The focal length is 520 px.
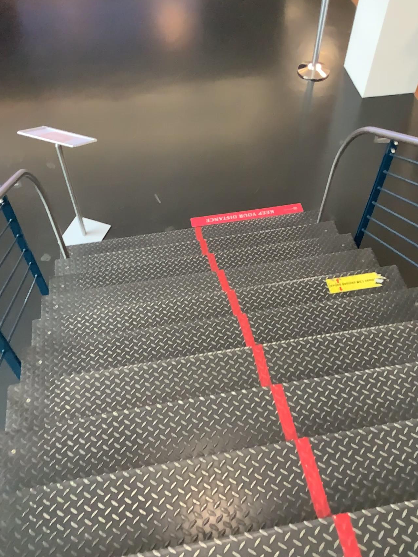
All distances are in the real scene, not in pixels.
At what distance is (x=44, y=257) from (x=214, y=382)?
2398 millimetres

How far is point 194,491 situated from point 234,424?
365 mm

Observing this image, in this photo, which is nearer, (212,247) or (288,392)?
(288,392)

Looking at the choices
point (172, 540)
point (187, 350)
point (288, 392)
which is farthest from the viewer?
point (187, 350)

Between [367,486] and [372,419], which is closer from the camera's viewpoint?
[367,486]

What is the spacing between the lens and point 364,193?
4616mm

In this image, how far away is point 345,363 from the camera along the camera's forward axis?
2310 millimetres

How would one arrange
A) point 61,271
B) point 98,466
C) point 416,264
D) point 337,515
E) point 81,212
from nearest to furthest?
point 337,515, point 98,466, point 416,264, point 61,271, point 81,212

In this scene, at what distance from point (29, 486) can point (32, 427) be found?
324mm

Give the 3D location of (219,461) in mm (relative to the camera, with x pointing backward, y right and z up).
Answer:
(-1803, 36, -635)

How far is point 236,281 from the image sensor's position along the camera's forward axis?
10.5ft

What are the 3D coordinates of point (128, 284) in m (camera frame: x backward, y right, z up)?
(-3.35, -0.52, -0.04)

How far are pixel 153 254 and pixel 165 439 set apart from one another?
202 centimetres

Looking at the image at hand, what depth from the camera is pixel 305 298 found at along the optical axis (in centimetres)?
295

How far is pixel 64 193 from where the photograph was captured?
4.73 m

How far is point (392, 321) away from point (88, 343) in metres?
1.54

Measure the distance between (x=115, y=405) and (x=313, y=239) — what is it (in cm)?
218

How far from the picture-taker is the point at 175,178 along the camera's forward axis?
488 centimetres

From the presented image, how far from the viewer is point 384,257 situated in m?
3.50

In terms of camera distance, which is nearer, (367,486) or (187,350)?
(367,486)

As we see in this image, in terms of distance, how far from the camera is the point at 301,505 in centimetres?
168

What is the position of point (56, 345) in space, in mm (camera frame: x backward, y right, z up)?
(-2683, -783, -346)

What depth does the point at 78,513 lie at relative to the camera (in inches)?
66.0
